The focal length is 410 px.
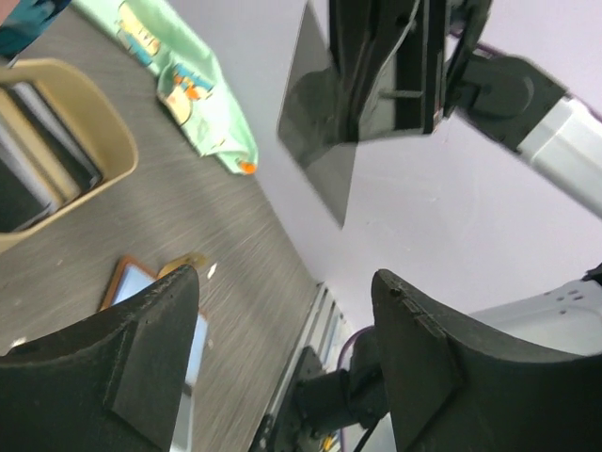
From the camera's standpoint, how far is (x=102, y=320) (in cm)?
9.1

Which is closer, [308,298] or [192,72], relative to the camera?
[192,72]

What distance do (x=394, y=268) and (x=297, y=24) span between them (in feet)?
1.47

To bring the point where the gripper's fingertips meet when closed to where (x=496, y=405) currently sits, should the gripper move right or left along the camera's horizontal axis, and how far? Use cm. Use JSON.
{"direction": "right", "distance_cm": 3.5}

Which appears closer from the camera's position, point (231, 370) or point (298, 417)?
point (231, 370)

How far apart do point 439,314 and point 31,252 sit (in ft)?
0.89

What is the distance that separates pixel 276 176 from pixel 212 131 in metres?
0.20

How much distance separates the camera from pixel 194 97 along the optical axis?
52.7 cm

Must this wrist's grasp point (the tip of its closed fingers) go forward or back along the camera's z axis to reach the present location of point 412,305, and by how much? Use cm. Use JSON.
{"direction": "back", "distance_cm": 4.5}

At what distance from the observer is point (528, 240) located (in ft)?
2.24

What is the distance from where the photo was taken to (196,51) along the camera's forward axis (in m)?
0.57

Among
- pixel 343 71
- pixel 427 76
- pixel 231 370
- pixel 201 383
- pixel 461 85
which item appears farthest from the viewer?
pixel 231 370

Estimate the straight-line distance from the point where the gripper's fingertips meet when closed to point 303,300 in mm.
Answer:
515

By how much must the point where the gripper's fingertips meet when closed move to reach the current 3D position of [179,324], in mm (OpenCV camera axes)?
(-30, 11, -29)

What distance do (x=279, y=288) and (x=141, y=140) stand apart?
277mm

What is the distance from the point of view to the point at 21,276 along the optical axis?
0.25 meters

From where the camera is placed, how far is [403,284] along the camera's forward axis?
122 millimetres

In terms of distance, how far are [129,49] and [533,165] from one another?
0.47 m

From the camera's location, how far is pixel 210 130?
1.804 ft

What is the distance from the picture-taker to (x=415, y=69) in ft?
0.79

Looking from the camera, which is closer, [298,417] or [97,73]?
[97,73]

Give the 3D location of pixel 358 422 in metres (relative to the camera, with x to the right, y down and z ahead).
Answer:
(0.064, 0.216, 0.445)

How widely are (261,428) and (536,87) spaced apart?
1.271 feet

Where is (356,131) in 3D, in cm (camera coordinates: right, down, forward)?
(2.6, -4.5, 19.4)

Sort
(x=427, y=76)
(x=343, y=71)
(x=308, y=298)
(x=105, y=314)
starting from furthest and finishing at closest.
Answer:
(x=308, y=298)
(x=427, y=76)
(x=343, y=71)
(x=105, y=314)

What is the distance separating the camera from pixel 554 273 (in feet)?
2.25

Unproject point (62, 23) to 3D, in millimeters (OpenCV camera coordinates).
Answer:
(-246, -209, 411)
